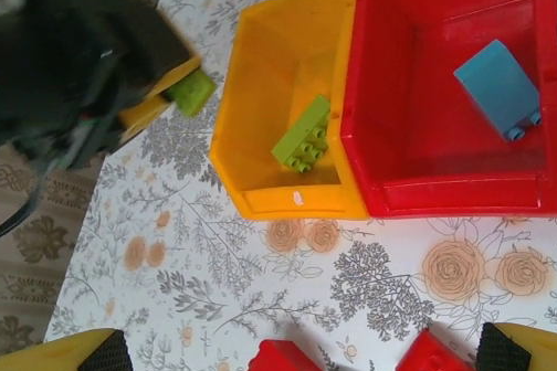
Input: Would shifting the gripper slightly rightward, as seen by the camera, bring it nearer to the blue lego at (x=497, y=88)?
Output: yes
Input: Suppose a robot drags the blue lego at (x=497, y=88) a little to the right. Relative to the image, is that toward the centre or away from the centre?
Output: away from the centre
